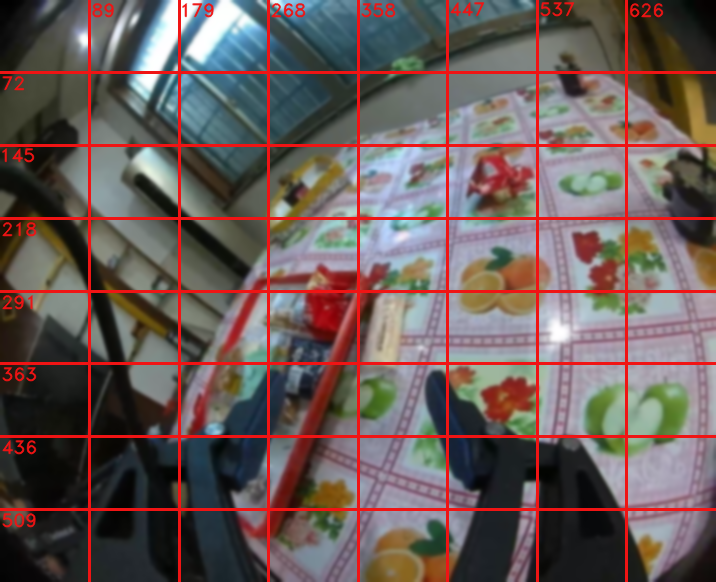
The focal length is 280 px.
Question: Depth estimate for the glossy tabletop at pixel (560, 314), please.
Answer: The z-distance from the camera to the glossy tabletop at pixel (560, 314) is 0.167m.

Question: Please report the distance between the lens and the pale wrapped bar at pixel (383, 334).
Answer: Seen from the camera, the pale wrapped bar at pixel (383, 334) lies at a depth of 0.251m.

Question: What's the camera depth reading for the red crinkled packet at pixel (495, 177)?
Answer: Measured from the camera, the red crinkled packet at pixel (495, 177) is 0.238m away.

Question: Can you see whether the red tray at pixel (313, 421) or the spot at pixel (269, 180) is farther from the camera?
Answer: Between the red tray at pixel (313, 421) and the spot at pixel (269, 180), the more distant from the lens is the spot at pixel (269, 180).

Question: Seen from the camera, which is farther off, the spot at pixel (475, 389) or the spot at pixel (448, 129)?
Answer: Between the spot at pixel (475, 389) and the spot at pixel (448, 129), the object deeper in the scene is the spot at pixel (448, 129).

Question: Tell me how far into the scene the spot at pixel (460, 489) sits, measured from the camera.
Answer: The camera depth at the spot at pixel (460, 489) is 0.142m.

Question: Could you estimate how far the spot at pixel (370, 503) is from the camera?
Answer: From the viewpoint of this photo, the spot at pixel (370, 503) is 0.170m away.

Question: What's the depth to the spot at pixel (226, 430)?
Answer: The distance from the camera to the spot at pixel (226, 430) is 0.072m.

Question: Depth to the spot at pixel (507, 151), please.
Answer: The camera depth at the spot at pixel (507, 151) is 0.314m.

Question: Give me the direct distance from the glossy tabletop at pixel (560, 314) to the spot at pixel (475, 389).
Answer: The distance from the glossy tabletop at pixel (560, 314) to the spot at pixel (475, 389) is 0.088m.

